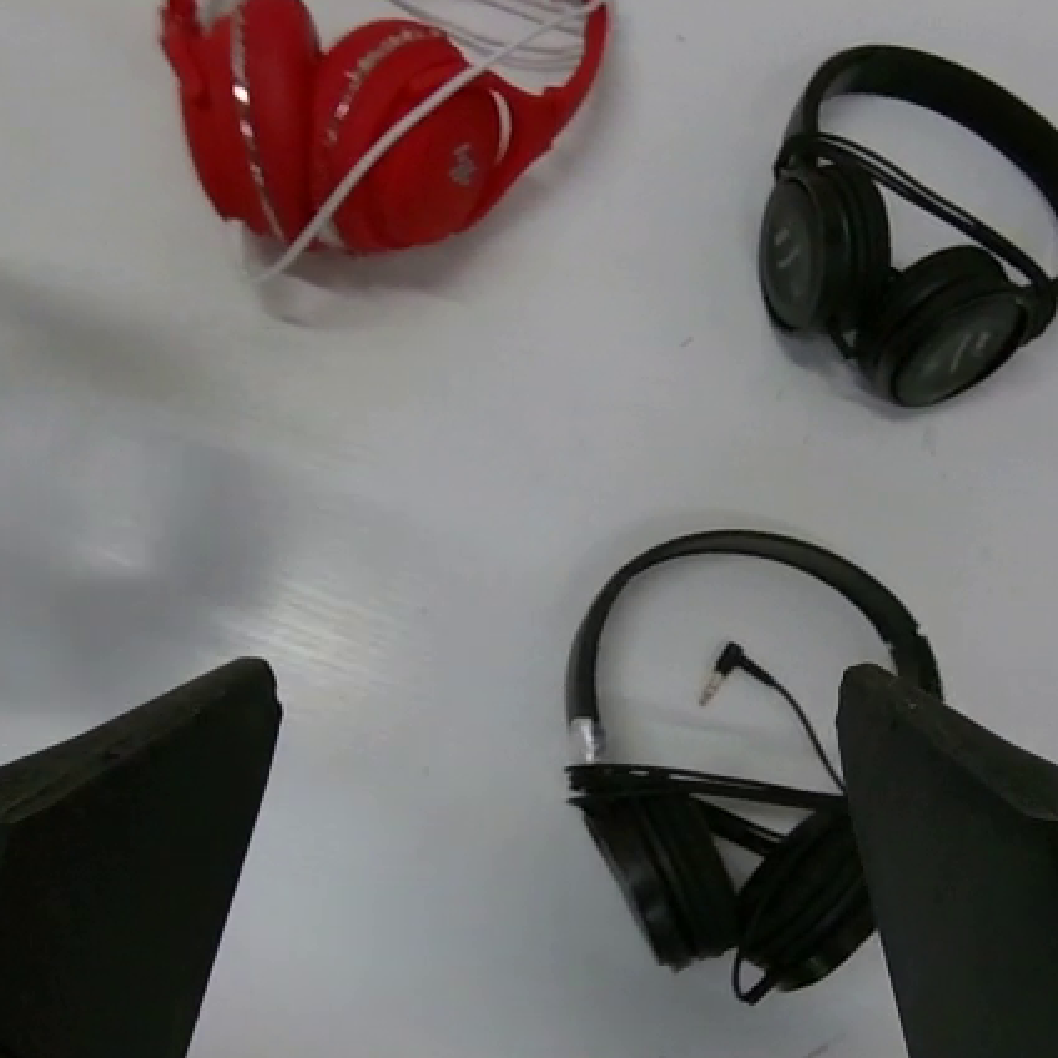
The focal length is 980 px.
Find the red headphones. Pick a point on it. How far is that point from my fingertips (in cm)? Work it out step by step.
Where the fingertips would meet: pixel (552, 685), depth ≈ 14.9 cm
Red headphones: pixel (283, 116), depth ≈ 33.9 cm
Forward = object depth − fingertip depth = 33.9 − 14.9 = 19.0 cm
Right of the fingertips ≈ -10.2 cm
Down from the fingertips ≈ -17.4 cm
Total distance = √(forward² + right² + down²) = √(19.0² + (-10.2)² + (-17.4)²) = 27.7 cm
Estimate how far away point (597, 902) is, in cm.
37.8
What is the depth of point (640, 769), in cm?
34.2
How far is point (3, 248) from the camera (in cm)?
38.8
